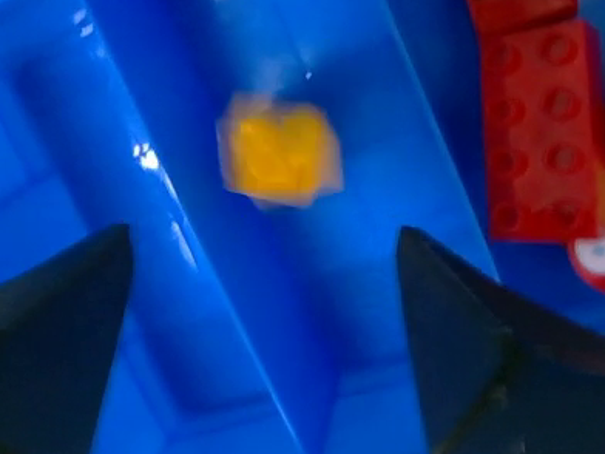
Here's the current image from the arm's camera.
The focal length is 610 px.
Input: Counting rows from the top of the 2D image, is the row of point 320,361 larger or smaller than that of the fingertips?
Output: larger
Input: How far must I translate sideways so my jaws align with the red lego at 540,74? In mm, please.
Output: right by 82 mm
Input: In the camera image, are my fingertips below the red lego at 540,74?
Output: yes
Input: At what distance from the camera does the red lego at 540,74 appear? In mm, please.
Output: 180 mm
